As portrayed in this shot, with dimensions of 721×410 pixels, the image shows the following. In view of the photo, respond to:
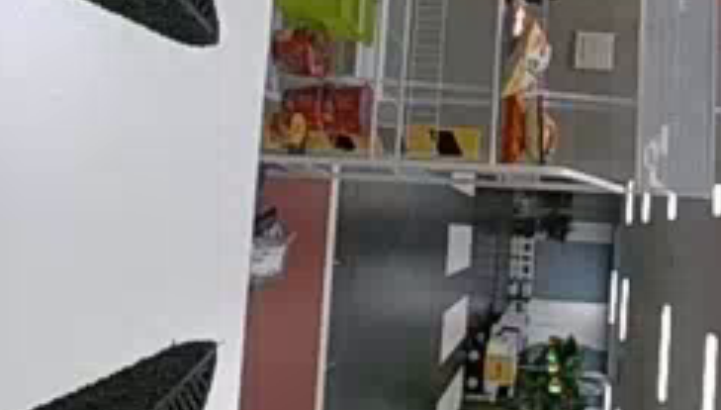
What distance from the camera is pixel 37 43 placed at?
33.7 cm

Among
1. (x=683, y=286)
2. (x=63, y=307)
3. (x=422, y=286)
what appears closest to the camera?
(x=63, y=307)

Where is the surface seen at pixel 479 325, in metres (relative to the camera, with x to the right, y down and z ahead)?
(1.761, 1.770, 9.343)

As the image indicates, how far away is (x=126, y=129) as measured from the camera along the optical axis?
404mm

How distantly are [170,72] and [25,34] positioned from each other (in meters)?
0.117

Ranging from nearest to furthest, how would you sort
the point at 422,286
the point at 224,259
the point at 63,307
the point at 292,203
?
the point at 63,307 → the point at 224,259 → the point at 292,203 → the point at 422,286

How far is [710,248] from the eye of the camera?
241.63 inches

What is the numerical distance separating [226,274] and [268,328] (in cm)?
217.3

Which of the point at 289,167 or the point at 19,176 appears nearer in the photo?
the point at 19,176

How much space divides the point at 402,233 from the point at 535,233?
6938mm

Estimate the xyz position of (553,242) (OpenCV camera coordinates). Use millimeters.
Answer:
(3303, 639, 10652)

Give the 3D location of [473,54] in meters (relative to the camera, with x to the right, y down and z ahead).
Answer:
(0.397, -0.524, 2.206)

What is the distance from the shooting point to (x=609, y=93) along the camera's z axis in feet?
6.621

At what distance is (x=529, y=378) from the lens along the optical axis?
9.317m

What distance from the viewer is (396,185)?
174.46 inches

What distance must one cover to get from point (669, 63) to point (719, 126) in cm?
51.3

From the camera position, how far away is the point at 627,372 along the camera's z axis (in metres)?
9.418

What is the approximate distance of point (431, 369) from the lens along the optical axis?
20.096 ft

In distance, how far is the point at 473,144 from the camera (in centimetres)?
216.6

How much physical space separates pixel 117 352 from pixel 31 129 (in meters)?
0.145

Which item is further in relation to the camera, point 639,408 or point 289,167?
point 639,408

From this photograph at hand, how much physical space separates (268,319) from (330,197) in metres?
0.775
